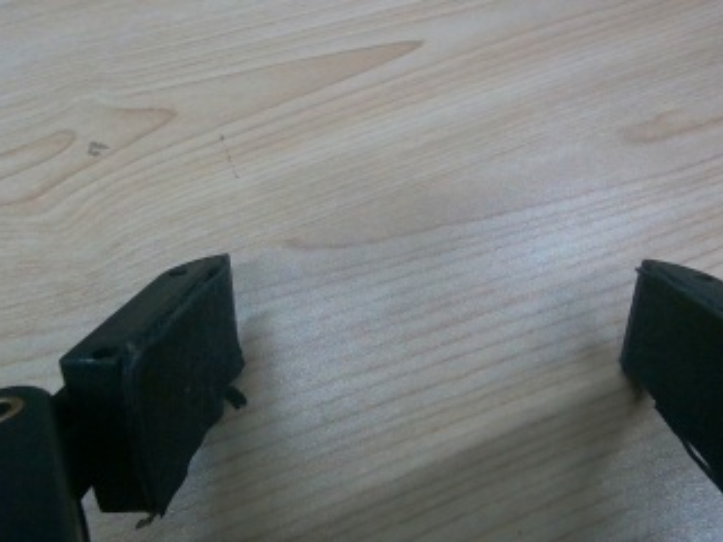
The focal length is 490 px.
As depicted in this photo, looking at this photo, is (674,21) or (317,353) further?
(674,21)

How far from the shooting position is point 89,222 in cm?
13.6

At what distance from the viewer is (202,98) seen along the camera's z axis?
0.154 m

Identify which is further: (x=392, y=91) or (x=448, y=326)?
(x=392, y=91)

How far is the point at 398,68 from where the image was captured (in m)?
0.155

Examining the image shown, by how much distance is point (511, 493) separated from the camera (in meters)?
0.103

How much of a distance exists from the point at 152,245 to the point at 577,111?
12.8 cm

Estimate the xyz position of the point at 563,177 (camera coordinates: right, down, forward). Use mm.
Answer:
(57, -26, 135)

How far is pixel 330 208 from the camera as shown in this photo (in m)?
0.134

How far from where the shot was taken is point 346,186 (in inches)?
5.40

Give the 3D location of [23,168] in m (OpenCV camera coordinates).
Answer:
(-0.097, -0.029, 0.145)

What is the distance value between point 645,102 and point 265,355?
13.4 centimetres

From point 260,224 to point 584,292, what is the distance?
0.281 ft

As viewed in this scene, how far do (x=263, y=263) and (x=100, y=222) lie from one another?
4.7 centimetres

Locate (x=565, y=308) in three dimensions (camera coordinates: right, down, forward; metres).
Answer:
(0.051, 0.009, 0.119)

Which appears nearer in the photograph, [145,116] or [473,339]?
[473,339]

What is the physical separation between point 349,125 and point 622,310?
91 millimetres

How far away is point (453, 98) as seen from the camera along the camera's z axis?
5.88 inches

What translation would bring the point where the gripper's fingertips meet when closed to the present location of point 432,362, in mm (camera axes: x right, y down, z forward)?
(1, 14, 2)

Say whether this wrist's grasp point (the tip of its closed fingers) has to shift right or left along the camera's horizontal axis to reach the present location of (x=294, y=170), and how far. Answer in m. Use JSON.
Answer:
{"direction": "left", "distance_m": 0.034}

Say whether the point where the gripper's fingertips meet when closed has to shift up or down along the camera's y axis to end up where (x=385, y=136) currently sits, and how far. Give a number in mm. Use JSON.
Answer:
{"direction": "up", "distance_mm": 47}

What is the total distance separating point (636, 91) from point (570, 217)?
54 millimetres

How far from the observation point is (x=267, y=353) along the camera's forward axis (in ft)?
0.389

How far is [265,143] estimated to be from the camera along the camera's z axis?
0.475ft

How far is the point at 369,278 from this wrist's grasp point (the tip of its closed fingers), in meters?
0.019
